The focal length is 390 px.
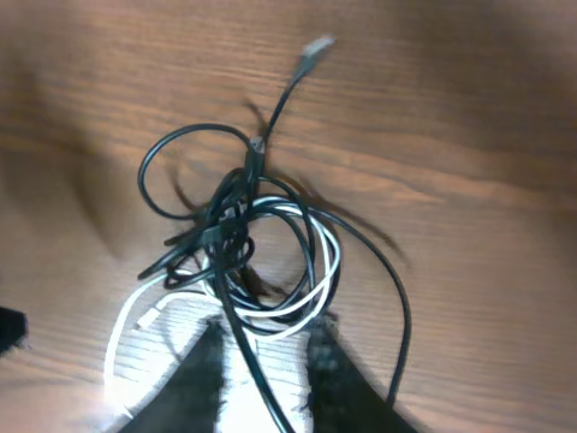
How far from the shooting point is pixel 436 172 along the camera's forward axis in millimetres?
319

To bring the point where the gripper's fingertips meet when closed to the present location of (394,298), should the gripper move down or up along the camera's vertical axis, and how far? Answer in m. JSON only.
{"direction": "down", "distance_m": 0.031}

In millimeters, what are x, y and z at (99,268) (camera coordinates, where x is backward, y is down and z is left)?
(-313, 44, 158)

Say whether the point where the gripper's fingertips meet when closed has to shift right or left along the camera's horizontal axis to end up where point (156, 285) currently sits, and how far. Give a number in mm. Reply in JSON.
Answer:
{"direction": "left", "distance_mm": 100}

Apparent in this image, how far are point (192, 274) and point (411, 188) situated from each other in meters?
0.187

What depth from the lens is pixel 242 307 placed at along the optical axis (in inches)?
11.92

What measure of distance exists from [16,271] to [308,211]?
0.825 ft

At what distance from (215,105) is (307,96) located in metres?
0.075

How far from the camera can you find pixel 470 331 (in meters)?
0.315

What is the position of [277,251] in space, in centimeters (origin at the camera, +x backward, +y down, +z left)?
(-31.5, 2.8, 1.0)

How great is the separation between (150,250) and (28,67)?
0.632ft

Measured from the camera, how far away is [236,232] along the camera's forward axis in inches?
11.81

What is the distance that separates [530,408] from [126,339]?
0.322 m

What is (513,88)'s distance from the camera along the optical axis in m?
0.322

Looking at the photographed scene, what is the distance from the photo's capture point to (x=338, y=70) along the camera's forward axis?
321 millimetres

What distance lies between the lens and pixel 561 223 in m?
0.319

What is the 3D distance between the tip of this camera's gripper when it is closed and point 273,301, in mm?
222

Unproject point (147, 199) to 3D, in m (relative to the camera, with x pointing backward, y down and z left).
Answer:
(-0.314, -0.014, 0.117)

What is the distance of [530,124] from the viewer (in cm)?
32.1

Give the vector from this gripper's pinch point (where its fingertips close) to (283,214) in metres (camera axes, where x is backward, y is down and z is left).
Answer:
(-0.216, -0.036, -0.003)

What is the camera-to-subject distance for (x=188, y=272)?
1.027 ft

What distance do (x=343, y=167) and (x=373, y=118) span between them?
47mm
